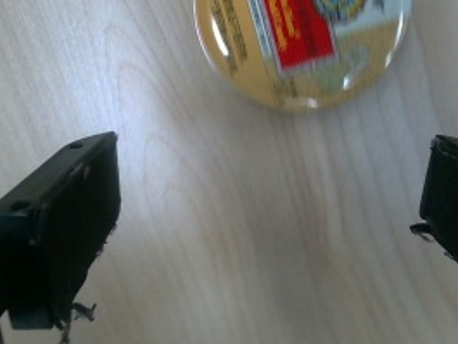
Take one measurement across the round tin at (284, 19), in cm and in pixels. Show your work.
True span ≈ 6.8 cm
Edge pixels: (196, 19), (407, 19)
Span in the image = 407 - 196 = 211 px
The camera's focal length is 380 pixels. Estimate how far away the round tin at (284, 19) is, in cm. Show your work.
Distance = focal length × true span / span in the image = 380 × 6.8 / 211 = 12.2 cm
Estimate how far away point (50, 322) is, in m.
0.067
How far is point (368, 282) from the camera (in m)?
0.167
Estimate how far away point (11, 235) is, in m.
0.061
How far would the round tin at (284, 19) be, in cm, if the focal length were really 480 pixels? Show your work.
Distance = focal length × true span / span in the image = 480 × 6.8 / 211 = 15.5 cm
